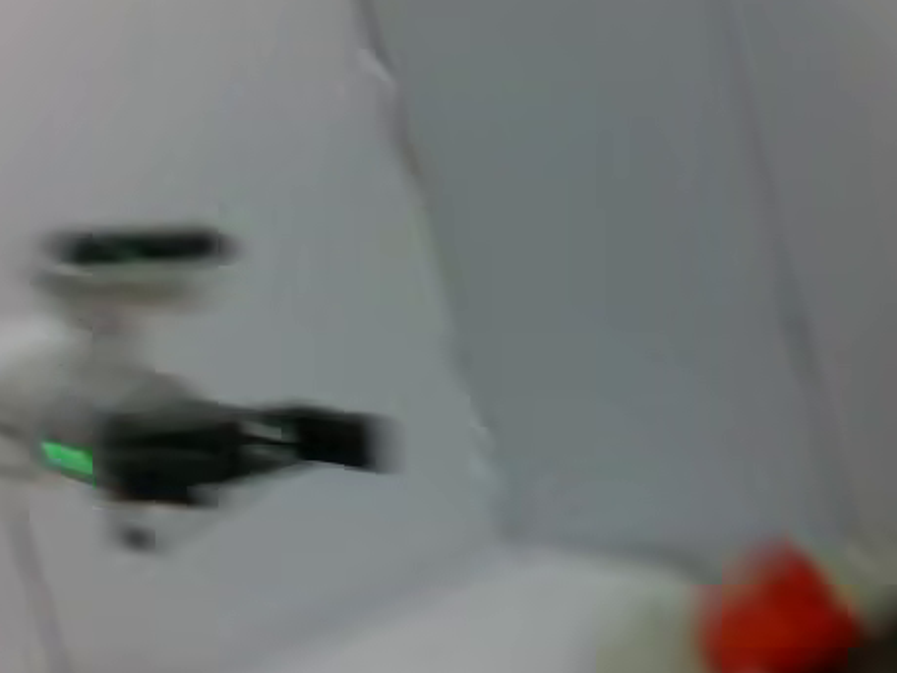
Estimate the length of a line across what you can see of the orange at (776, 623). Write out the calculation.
Real span ~ 8.3 cm
Edge pixels: (711, 669), (830, 585)
Span in pixels = sqrt((830 - 711)**2 + (669 - 585)**2) = 146 px
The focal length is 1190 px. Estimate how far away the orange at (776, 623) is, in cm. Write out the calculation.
Depth = focal length * real span / span in pixels = 1190 * 8.3 / 146 = 67.7 cm
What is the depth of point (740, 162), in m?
0.82
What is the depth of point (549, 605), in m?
1.03
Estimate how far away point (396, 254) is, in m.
1.12
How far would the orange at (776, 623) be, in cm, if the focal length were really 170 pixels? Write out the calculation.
Depth = focal length * real span / span in pixels = 170 * 8.3 / 146 = 9.7 cm
